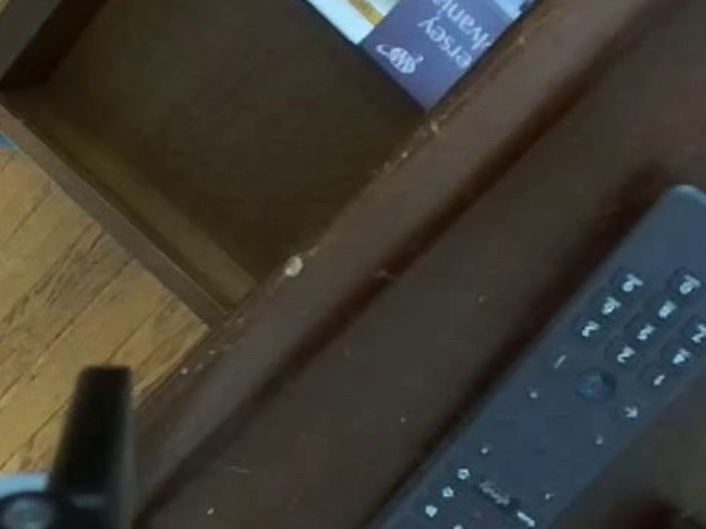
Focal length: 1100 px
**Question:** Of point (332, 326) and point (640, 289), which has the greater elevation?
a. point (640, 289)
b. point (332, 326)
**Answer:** a.

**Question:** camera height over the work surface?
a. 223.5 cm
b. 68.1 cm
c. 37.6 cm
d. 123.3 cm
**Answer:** c.

